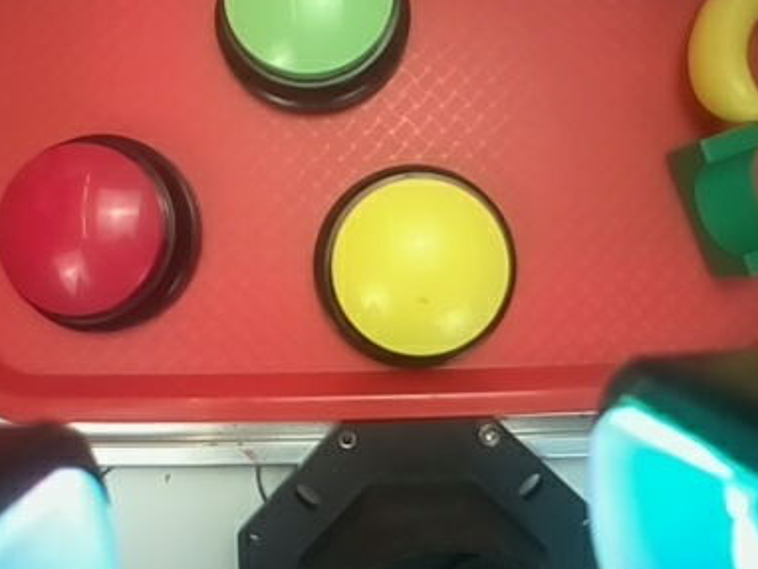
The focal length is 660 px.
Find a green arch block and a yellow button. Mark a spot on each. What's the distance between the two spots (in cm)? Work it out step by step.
Green arch block: at (733, 203), depth ~ 28.1 cm
Yellow button: at (417, 264), depth ~ 25.5 cm
Difference in the image plane ~ 14.3 cm
Depth difference = 28.1 - 25.5 = 2.6 cm
Distance = sqrt(difference in the image plane**2 + depth difference**2) = sqrt(14.3**2 + 2.6**2) = 14.5 cm
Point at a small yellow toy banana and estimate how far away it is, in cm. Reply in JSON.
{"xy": [741, 32], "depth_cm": 27.7}
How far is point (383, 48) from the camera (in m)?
0.275
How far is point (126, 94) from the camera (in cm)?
29.0
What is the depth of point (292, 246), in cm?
28.8
